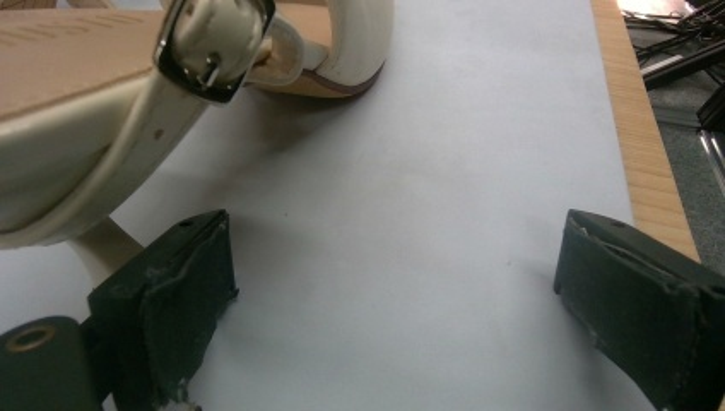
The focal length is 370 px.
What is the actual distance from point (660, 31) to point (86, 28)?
5.023 feet

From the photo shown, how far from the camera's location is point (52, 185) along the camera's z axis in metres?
0.049

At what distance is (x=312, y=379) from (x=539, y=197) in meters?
0.090

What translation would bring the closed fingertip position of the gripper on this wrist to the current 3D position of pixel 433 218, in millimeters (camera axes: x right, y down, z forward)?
(14, -2, 5)

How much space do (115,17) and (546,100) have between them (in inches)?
5.83

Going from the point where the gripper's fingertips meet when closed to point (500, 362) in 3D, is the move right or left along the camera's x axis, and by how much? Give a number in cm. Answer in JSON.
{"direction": "right", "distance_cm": 2.6}

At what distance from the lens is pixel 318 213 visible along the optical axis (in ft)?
0.387

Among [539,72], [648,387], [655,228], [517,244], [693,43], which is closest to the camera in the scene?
[648,387]

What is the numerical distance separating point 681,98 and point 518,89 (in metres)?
1.207

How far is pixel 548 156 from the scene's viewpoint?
0.440ft

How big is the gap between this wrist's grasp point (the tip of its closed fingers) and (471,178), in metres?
0.036

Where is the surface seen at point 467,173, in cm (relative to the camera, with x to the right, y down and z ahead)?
(3.7, -1.1, 12.8)

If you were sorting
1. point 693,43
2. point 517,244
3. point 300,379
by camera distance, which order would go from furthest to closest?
point 693,43 → point 517,244 → point 300,379

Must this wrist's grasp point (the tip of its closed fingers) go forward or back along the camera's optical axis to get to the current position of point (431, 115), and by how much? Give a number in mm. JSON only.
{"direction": "forward", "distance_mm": 33}

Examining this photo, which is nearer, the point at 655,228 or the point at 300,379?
the point at 300,379

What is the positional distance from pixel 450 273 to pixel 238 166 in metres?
0.079

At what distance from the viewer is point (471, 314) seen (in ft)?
0.328

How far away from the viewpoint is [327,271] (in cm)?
10.6

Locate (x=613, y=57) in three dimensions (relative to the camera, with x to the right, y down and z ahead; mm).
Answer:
(138, -81, 203)

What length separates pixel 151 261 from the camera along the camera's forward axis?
6.5 cm

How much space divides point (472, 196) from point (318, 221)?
2.01 inches

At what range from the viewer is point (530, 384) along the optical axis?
9.0cm

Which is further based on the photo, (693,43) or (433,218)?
(693,43)

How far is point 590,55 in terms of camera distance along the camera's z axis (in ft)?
0.567

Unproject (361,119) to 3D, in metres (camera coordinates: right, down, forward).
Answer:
(0.000, -0.033, 0.144)

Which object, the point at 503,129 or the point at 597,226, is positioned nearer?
the point at 597,226

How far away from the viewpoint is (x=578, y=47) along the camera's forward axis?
0.581 feet
